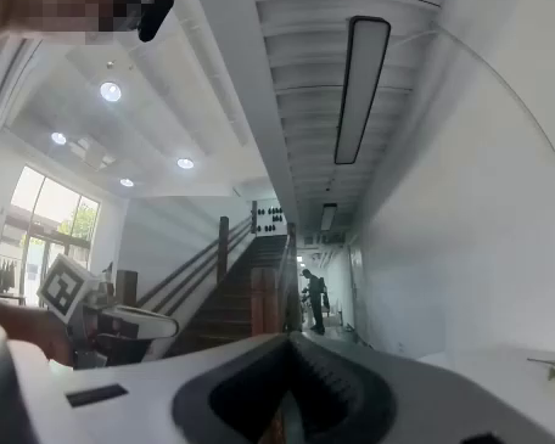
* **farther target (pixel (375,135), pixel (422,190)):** Pixel (375,135).
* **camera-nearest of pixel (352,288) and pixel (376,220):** Pixel (376,220).
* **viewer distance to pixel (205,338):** 1.88 m.
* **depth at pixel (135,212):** 1.78 m.
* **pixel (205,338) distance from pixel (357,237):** 3.07 m.
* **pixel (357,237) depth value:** 3.37 m.
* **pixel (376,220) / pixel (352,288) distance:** 2.13 m.
